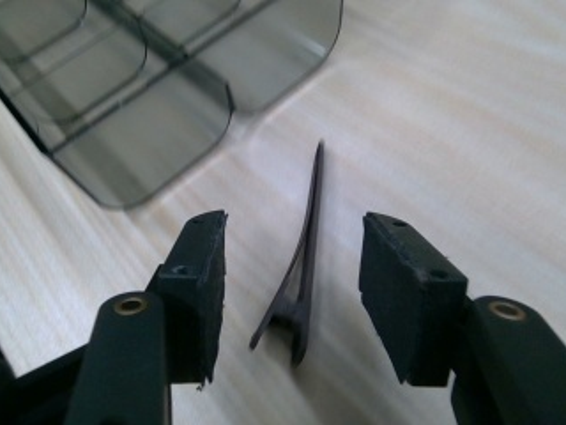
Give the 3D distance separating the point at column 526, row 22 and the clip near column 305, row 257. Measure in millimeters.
146 millimeters
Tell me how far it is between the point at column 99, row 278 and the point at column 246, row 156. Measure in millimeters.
71 millimeters
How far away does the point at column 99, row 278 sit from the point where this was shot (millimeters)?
133 millimeters
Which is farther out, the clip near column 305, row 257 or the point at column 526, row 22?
The point at column 526, row 22
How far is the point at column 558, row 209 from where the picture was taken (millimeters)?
133 millimeters
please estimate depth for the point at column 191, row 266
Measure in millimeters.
73 millimeters
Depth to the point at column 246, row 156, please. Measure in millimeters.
152 millimeters
